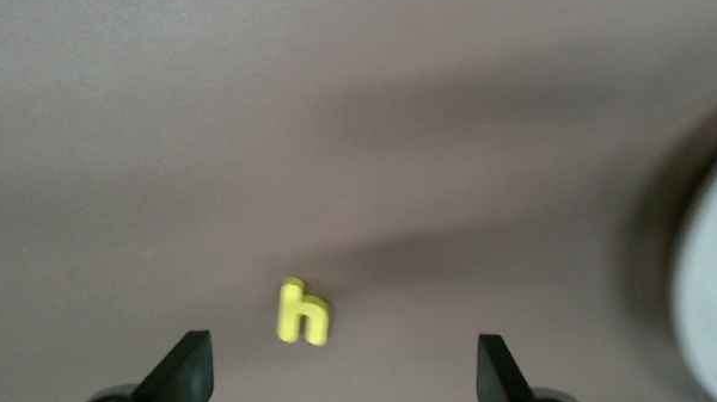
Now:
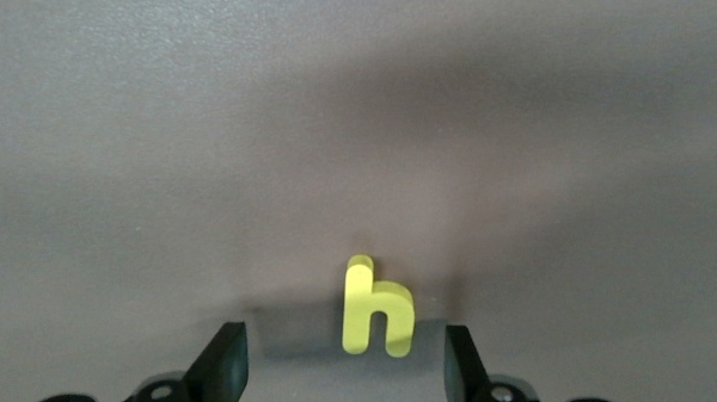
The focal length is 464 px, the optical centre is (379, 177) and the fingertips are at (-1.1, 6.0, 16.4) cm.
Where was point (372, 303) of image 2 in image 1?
[299, 309]
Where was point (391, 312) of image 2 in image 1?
[313, 316]
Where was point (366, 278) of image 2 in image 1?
[295, 293]
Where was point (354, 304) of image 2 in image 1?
[286, 309]
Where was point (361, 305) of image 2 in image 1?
[292, 310]
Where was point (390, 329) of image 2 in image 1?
[312, 327]
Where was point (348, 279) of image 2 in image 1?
[282, 292]
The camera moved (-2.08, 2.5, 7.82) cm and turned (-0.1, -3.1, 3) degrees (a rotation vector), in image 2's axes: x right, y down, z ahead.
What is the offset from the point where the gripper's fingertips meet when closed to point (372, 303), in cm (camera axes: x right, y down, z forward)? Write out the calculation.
In image 1: (299, 309)
Lens distortion: small
Without the rotation = (299, 309) rotated by (0.1, 3.1, -3) degrees = (332, 310)
Disparity in x = 332 - 372 = -40 px
Pixels from centre = 332 - 379 = -47 px
Depth = (focal length * move right - pixels from centre * move ahead) / disparity = (464 * (-2.08) - (-47) * 7.82) / (-40) = (-965.12 - (-367.54)) / (-40) = -597.58 / (-40) = 14.9 cm
Right of the camera = (x - centre x) * depth / focal length = (372 - 379) * 14.9 / 464 = -0.2 cm
Down from the camera = (y - centre y) * depth / focal length = (303 - 177) * 14.9 / 464 = 4.0 cm
From the fingertips = (right, down, depth) - fingertips = (-0.2, 4.0, 14.9) - (-1.1, 6.0, 16.4) = (0.9, -2.0, -1.5) cm
Between the fingers? no
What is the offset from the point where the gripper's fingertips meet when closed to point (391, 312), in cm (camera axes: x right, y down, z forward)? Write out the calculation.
In image 1: (313, 316)
Lens distortion: small
Without the rotation = (313, 316) rotated by (0.1, 3.1, -3) degrees = (346, 317)
Disparity in x = 346 - 391 = -45 px
Pixels from centre = 346 - 379 = -33 px
Depth = (focal length * move right - pixels from centre * move ahead) / disparity = (464 * (-2.08) - (-33) * 7.82) / (-45) = (-965.12 - (-258.06)) / (-45) = -707.06 / (-45) = 15.7 cm
Right of the camera = (x - centre x) * depth / focal length = (391 - 379) * 15.7 / 464 = 0.4 cm
Down from the camera = (y - centre y) * depth / focal length = (312 - 177) * 15.7 / 464 = 4.6 cm
From the fingertips = (right, down, depth) - fingertips = (0.4, 4.6, 15.7) - (-1.1, 6.0, 16.4) = (1.5, -1.4, -0.7) cm
Between the fingers? maybe
